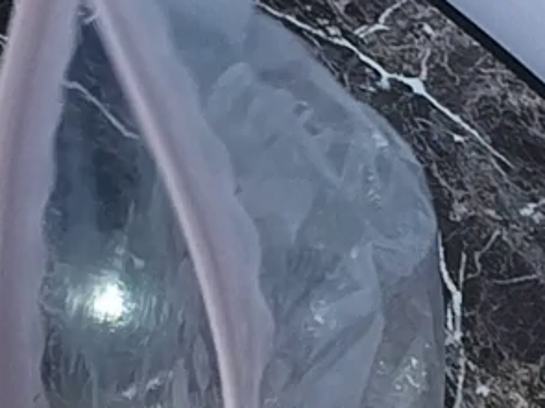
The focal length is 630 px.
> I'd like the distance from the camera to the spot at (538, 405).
The depth of the spot at (538, 405) is 37.7cm.
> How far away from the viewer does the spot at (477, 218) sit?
Seen from the camera, the spot at (477, 218) lies at a depth of 44.1cm.
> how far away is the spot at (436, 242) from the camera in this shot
Measured from the camera, the spot at (436, 242) is 42.7cm away.
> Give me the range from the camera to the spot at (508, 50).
The spot at (508, 50) appears at a camera distance of 54.0cm.
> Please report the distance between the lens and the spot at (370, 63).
The depth of the spot at (370, 63) is 50.6cm.
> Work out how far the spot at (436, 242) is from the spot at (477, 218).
The actual distance between the spot at (436, 242) and the spot at (477, 218) is close to 4.1cm.
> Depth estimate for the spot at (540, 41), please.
The picture puts the spot at (540, 41) at a depth of 50.8cm.
